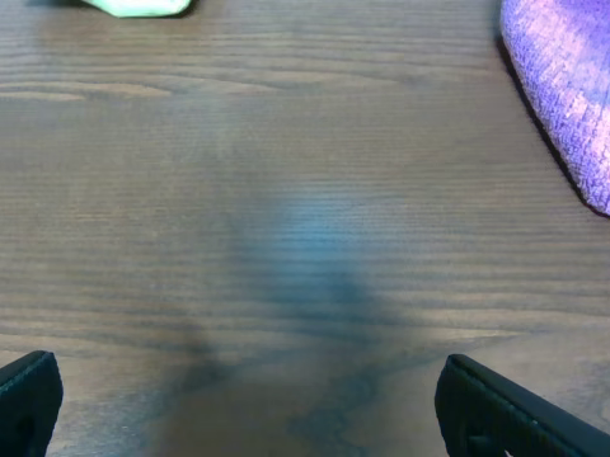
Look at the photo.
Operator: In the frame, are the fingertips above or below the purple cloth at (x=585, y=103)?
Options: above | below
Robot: below
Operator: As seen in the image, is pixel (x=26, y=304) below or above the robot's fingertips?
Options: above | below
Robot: above
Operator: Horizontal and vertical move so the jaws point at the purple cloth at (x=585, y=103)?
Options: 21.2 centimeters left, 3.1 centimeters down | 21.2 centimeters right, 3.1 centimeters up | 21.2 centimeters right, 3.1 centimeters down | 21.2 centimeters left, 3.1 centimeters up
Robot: 21.2 centimeters right, 3.1 centimeters up
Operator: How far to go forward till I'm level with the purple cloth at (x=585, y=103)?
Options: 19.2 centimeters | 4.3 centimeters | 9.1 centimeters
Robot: 19.2 centimeters
